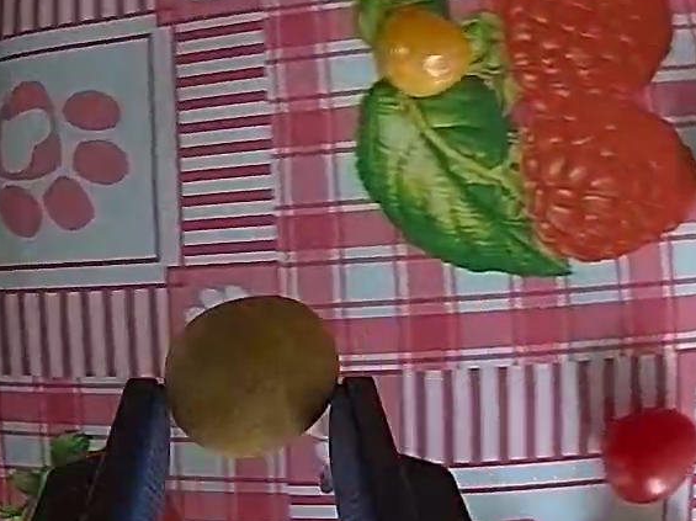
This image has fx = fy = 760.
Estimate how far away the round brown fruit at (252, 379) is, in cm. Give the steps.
True span ~ 2.3 cm
Opposite edges: (220, 305), (281, 443)
Span in pixels = sqrt((281 - 220)**2 + (443 - 305)**2) = 151 px
Depth = focal length * true span / span in pixels = 760 * 2.3 / 151 = 11.6 cm
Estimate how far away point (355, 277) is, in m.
0.183
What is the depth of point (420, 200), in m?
0.180
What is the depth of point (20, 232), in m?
0.208
